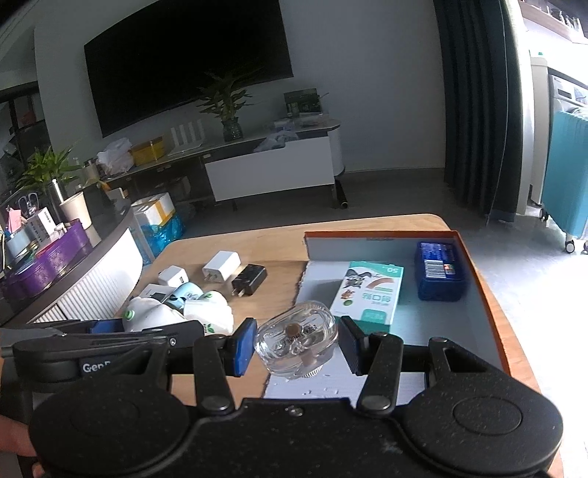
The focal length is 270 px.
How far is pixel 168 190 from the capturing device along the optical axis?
1388 mm

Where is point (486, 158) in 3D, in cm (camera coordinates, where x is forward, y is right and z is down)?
(93.0, 83.4, -43.7)

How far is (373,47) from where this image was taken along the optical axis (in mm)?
1108

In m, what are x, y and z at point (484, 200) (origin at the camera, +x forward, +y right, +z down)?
(1.029, 0.865, -0.264)

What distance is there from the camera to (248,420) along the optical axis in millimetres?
51

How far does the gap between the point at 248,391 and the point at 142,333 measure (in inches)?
5.93

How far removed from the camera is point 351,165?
5.155ft

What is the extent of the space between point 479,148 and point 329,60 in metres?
0.891

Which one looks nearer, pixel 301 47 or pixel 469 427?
pixel 469 427

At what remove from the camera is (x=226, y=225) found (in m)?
1.427

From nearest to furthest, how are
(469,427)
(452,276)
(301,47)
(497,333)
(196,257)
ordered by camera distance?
1. (469,427)
2. (497,333)
3. (452,276)
4. (196,257)
5. (301,47)

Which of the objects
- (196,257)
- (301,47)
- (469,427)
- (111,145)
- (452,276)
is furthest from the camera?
(111,145)

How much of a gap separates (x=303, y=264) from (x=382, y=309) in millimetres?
168

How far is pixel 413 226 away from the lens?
1.472ft

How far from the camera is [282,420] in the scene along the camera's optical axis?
0.169 feet

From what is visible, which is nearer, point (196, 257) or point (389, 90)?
point (196, 257)

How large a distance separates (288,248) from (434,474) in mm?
425

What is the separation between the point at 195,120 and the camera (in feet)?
4.571

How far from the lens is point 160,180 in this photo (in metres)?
1.480

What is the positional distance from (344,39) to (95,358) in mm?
1618

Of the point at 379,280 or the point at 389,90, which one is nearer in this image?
the point at 379,280

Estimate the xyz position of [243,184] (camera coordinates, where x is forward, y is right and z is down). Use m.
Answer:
(1.212, -0.245, -0.339)

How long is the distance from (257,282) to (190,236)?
1.147m
